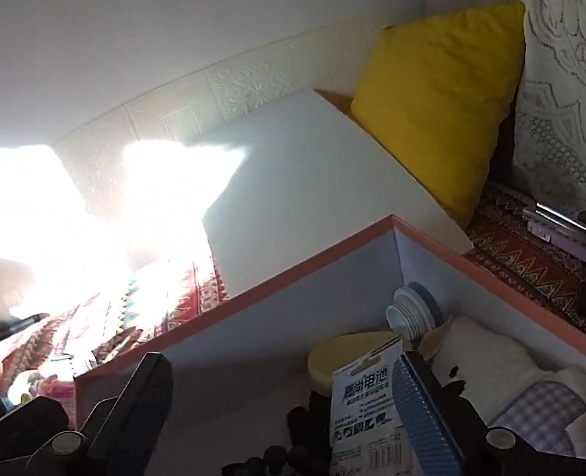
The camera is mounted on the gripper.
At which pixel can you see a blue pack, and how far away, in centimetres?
not visible
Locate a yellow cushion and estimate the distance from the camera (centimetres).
(443, 117), 53 cm
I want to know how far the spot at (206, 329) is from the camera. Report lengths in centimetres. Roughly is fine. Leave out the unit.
33
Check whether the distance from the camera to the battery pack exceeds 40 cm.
no
